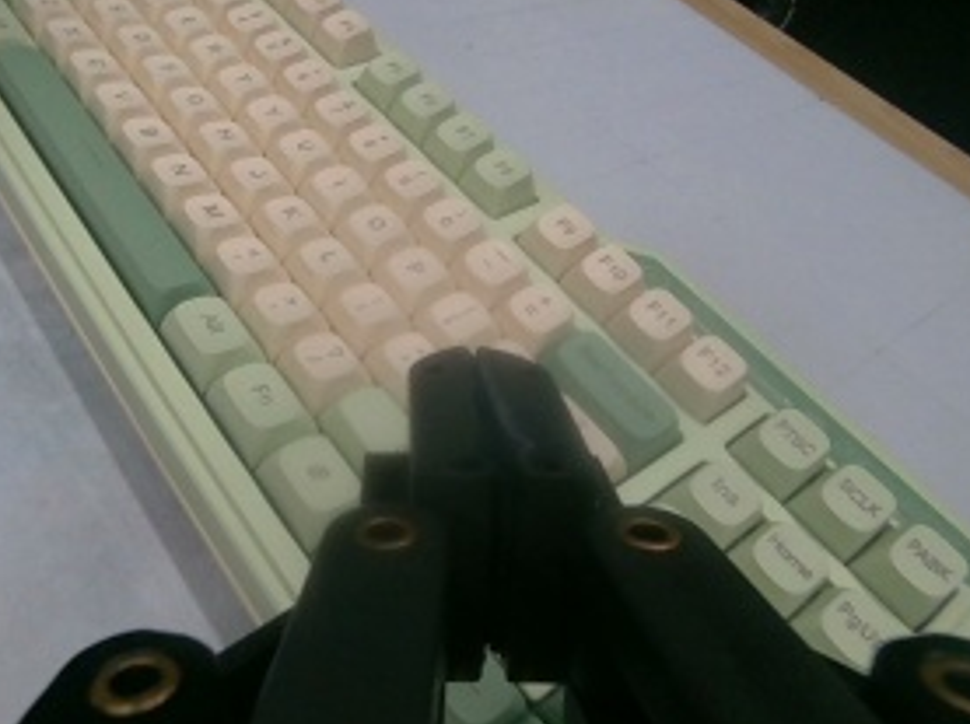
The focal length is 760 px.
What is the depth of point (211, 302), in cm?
18.6
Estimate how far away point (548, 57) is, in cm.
36.3
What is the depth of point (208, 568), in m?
0.173
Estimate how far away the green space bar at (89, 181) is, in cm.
20.4
